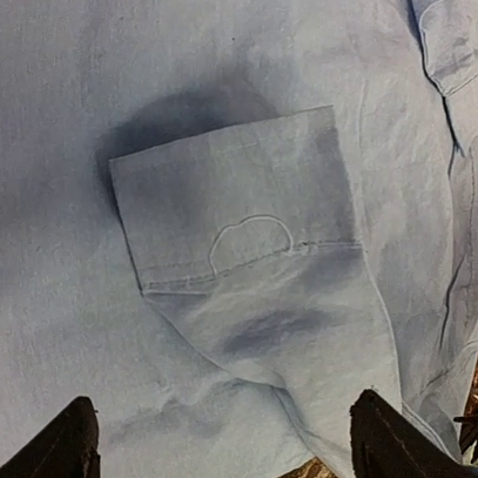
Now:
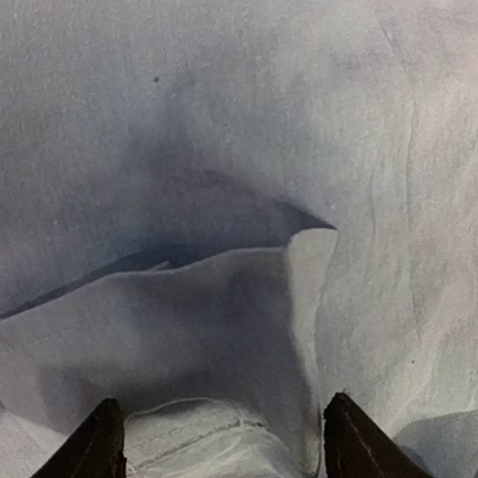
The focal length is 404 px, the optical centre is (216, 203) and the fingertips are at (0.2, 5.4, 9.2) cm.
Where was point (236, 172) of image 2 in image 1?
[268, 98]
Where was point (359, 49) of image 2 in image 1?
[337, 46]
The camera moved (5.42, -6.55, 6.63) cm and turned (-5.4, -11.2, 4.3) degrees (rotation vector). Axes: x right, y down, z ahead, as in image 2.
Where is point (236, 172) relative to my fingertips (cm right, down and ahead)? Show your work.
Same point in image 1: (268, 98)
Lens distortion: small
With the camera's turn undone = (268, 98) rotated by (5.4, 11.2, -4.3) degrees = (344, 43)
Parallax in y = 43 - 172 = -129 px
Pixels from centre = 43 - 203 = -160 px
Depth = (focal length * move down - pixels from centre * move ahead) / parallax = (404 * (-6.55) - (-160) * 6.63) / (-129) = (-2646.2 - (-1060.8)) / (-129) = -1585.4 / (-129) = 12.3 cm
Right of the camera = (x - centre x) * depth / focal length = (236 - 216) * 12.3 / 404 = 0.6 cm
Down from the camera = (y - centre y) * depth / focal length = (172 - 203) * 12.3 / 404 = -0.9 cm
Offset = (right, down, depth) - fingertips = (0.6, -0.9, 12.3) - (0.2, 5.4, 9.2) = (0.4, -6.3, 3.1) cm
Between the fingers? no
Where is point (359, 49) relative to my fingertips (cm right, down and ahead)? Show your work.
Same point in image 1: (337, 46)
Lens distortion: too large to triangulate
Depth ≈ 12.5 cm
Right of the camera ≈ 4.9 cm
Down from the camera ≈ -5.2 cm
Offset = (right, down, depth) - fingertips = (4.9, -5.2, 12.5) - (0.2, 5.4, 9.2) = (4.7, -10.6, 3.3) cm
Between the fingers? no
